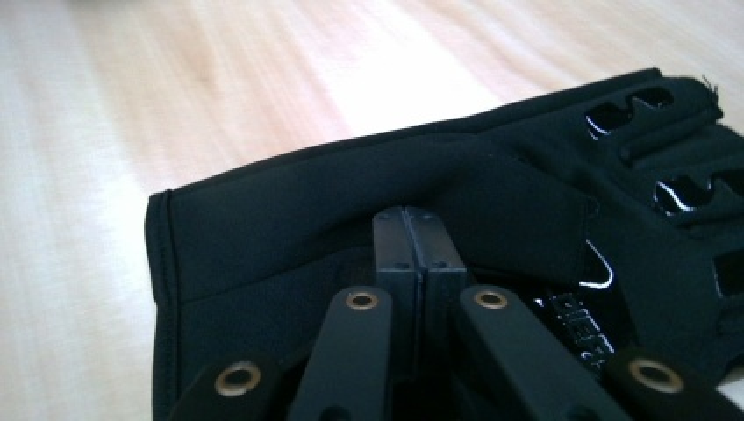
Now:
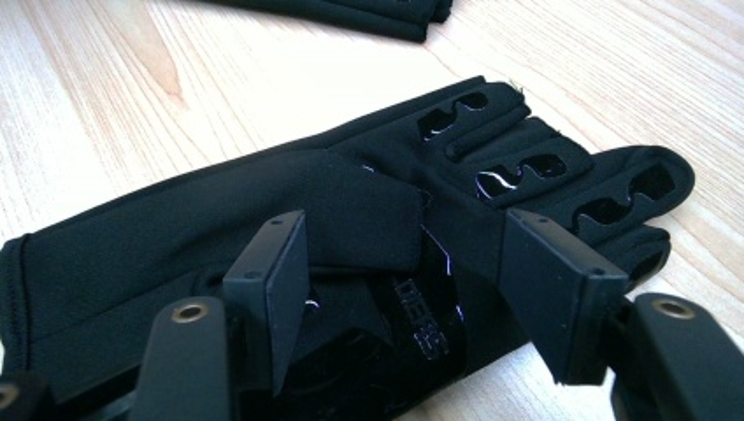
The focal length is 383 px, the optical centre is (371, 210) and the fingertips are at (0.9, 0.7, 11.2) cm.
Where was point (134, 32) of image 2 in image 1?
[167, 13]
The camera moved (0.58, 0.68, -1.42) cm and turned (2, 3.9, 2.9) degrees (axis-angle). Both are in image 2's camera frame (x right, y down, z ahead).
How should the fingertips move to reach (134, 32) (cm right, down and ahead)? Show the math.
Match in image 1: (167, 13)
Lens distortion: small
With the camera's turn undone = (167, 13) rotated by (-2, -3.9, -2.9) degrees = (126, 33)
Parallax in x = 126 − 134 = -8 px, too small to triangulate
Depth ≈ 18.4 cm
Right of the camera = (x − centre x) × depth / focal length = (134 − 371) × 18.4 / 383 = -11.4 cm
Down from the camera = (y − centre y) × depth / focal length = (32 − 210) × 18.4 / 383 = -8.6 cm
From the fingertips = (right, down, depth) − fingertips = (-11.4, -8.6, 18.4) − (0.9, 0.7, 11.2) = (-12.3, -9.3, 7.2) cm
Is that point where the fingertips would close? no
